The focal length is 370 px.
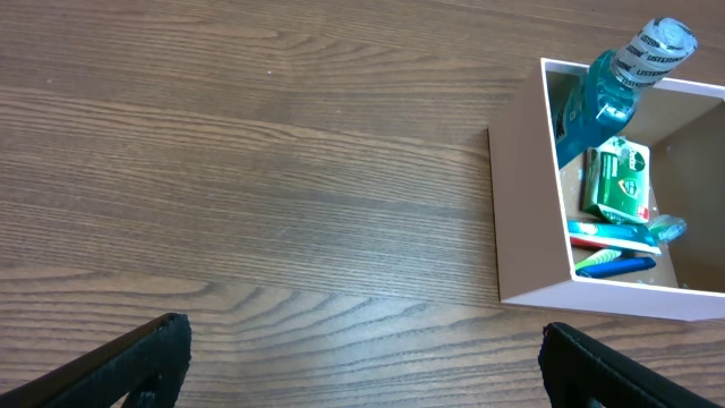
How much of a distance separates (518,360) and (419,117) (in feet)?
0.814

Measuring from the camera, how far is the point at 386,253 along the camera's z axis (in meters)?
0.328

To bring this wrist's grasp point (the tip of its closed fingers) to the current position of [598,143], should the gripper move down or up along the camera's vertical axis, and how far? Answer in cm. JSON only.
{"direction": "up", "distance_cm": 7.9}

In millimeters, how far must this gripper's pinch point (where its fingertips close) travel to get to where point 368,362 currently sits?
217

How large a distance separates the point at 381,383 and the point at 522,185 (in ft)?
0.643

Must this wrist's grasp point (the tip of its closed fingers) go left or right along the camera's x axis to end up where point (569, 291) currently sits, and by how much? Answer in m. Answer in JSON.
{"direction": "right", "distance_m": 0.152}

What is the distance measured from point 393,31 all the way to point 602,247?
12.68 inches

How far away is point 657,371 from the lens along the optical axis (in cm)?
31.9

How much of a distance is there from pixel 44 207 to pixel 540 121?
1.355 ft

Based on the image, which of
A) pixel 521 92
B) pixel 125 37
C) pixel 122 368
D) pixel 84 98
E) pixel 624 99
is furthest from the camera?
pixel 125 37

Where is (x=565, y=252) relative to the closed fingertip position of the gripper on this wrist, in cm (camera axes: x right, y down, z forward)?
(13.5, -0.3, 14.7)

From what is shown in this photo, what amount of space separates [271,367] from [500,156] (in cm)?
27.1

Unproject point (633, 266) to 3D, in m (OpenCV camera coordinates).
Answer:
(0.249, 0.057, 0.336)

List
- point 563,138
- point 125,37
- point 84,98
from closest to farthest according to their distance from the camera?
point 563,138, point 84,98, point 125,37

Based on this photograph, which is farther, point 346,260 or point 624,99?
point 346,260

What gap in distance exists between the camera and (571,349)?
0.082m

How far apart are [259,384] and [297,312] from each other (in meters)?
0.059

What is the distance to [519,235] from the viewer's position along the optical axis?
0.992 ft

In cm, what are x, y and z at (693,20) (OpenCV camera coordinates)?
(46.2, -25.8, 51.1)

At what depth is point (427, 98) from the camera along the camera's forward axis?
1.312 ft

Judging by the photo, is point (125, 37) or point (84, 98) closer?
point (84, 98)

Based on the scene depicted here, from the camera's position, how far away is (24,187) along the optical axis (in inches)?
12.18

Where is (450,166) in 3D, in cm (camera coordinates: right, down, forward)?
(8.7, -3.9, 37.1)

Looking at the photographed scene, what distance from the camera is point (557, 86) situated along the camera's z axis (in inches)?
12.68

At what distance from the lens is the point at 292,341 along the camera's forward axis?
290 millimetres

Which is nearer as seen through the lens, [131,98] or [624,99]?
[624,99]

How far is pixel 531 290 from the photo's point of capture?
0.917 ft
